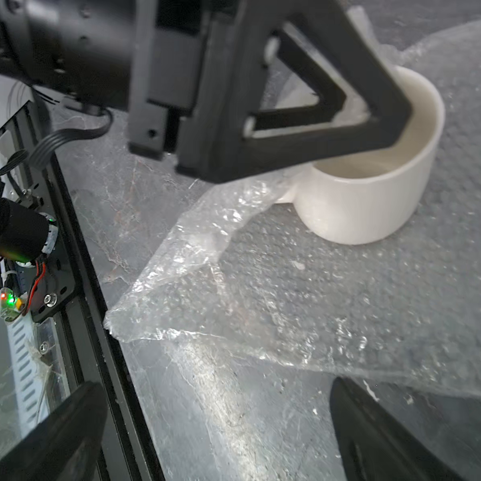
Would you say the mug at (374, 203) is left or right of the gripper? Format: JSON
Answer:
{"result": "right"}
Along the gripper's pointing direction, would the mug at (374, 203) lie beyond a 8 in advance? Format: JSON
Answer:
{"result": false}
